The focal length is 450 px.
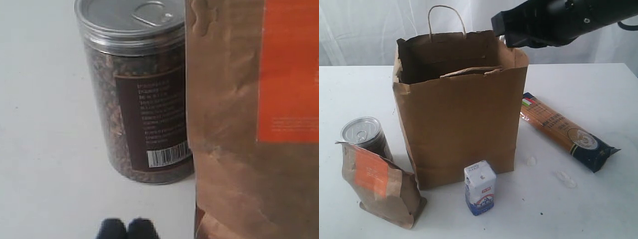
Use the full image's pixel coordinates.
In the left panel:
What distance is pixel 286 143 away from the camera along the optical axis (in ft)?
0.687

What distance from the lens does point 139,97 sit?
254 millimetres

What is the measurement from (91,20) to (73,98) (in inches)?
6.56

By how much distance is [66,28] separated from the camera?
1.595ft

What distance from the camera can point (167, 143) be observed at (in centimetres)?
28.2

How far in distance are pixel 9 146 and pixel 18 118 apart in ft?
0.109

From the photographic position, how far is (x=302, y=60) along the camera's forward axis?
7.29 inches

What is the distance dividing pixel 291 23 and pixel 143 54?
0.260ft

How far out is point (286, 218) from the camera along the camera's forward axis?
9.38 inches

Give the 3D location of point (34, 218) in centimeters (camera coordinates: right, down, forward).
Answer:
(-8.4, 6.7, 29.6)

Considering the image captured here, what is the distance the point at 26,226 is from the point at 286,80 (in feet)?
0.633

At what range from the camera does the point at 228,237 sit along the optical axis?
0.841ft

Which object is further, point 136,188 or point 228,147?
point 136,188

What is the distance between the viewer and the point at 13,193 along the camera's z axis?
0.313m

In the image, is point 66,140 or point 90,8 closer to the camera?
point 90,8

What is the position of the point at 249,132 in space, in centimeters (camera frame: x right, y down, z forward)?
(4.0, 0.6, 20.8)

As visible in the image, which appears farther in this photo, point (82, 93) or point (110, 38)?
point (82, 93)
